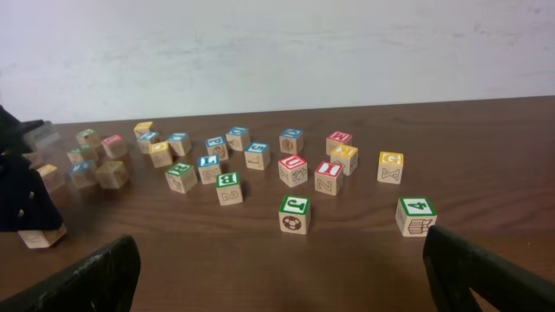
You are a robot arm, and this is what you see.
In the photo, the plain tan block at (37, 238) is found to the left of the gripper.
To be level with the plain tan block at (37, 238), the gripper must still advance 7 inches.
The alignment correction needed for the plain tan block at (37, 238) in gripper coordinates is 11 inches left and 6 inches down.
